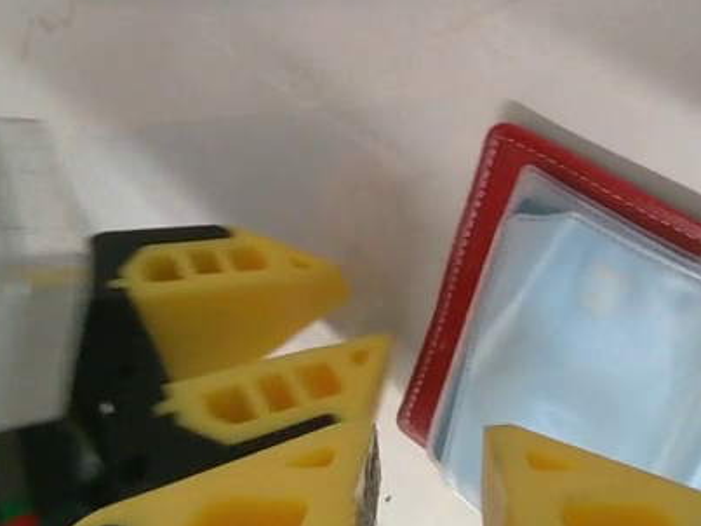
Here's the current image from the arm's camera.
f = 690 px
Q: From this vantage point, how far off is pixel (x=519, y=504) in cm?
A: 6.9
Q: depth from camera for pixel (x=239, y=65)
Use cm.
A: 24.1
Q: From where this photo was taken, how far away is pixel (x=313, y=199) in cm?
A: 22.9
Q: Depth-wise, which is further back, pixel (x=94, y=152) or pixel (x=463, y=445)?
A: pixel (x=94, y=152)
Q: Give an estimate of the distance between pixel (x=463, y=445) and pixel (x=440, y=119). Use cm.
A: 9.5
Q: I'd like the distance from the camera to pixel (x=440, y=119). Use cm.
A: 18.2
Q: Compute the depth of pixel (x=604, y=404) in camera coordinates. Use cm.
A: 16.3
